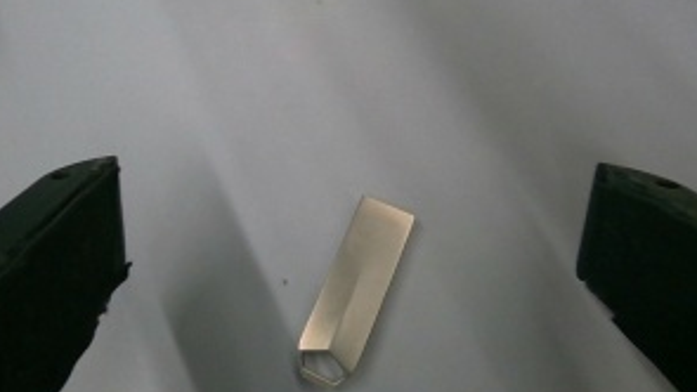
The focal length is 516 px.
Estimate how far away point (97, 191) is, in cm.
7.8
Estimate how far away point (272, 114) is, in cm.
12.5
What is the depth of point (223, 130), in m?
0.125
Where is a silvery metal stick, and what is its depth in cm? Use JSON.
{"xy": [360, 289], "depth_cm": 10.5}
